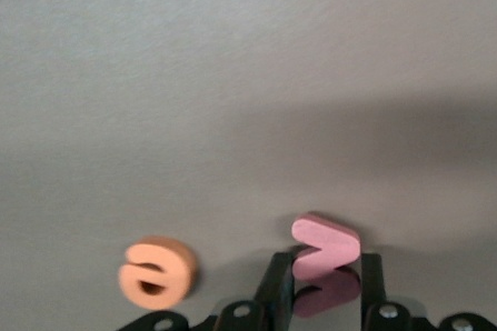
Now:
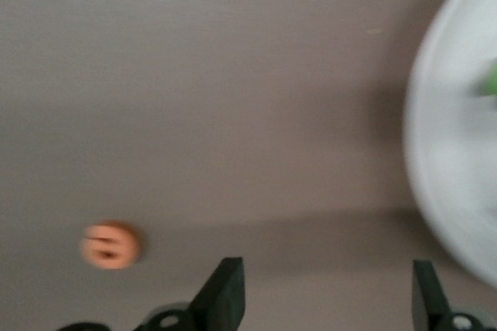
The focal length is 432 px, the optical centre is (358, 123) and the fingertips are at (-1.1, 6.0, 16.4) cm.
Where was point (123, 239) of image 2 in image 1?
[172, 265]
